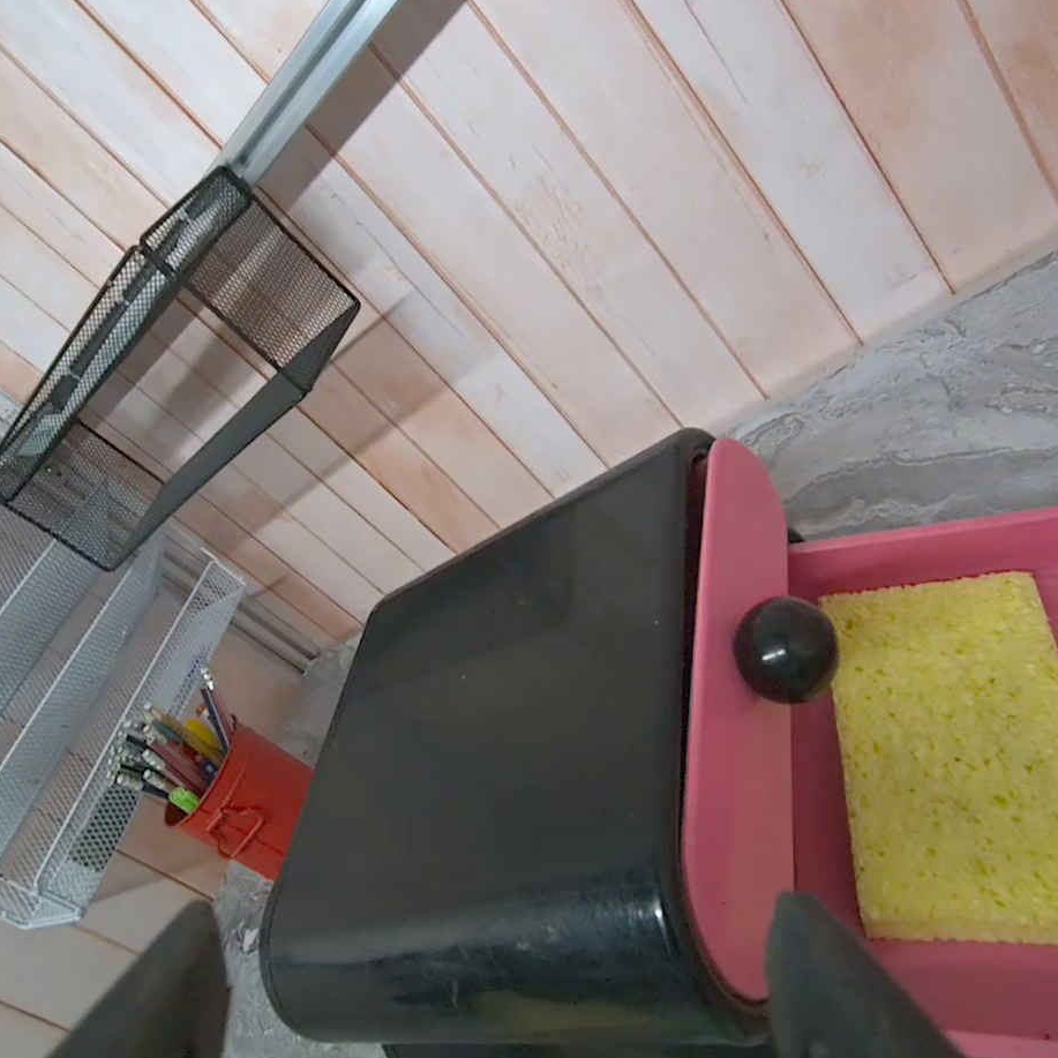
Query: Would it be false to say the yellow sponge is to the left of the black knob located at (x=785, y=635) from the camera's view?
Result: Yes
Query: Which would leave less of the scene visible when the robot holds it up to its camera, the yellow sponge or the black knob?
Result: The yellow sponge
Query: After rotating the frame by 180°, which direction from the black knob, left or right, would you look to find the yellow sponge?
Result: Left
